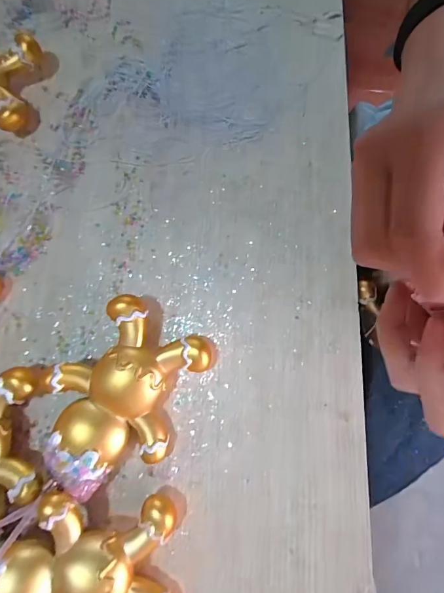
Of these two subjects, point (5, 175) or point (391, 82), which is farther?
point (391, 82)

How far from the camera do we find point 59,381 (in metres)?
0.257

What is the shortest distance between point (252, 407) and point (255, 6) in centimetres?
30.5

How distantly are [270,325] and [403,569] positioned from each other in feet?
2.971

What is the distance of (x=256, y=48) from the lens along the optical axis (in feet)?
0.948

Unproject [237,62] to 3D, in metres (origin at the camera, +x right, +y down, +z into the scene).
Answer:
(0.015, -0.187, 0.288)

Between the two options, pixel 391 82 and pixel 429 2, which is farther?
pixel 391 82

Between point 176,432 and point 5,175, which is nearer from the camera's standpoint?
point 176,432

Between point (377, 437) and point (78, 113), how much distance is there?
1.151 feet

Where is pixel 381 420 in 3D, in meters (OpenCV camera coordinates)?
(0.136, 0.097, 0.329)

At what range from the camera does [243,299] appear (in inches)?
10.70

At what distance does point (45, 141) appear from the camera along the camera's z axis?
0.305 m

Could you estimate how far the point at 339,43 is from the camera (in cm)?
27.8

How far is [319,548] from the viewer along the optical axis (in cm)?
25.3

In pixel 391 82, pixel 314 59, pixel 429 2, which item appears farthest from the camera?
pixel 391 82

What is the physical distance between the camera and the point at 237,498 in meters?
0.263

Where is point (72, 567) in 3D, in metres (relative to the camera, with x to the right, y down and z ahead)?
(-0.075, 0.140, 0.248)

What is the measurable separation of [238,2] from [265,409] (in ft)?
1.018

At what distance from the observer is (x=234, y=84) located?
286mm

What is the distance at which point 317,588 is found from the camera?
0.825 feet

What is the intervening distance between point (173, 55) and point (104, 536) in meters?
0.325

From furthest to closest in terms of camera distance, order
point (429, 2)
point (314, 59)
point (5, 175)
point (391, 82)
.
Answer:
point (391, 82) > point (5, 175) > point (314, 59) > point (429, 2)

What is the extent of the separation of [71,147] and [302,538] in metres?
0.308
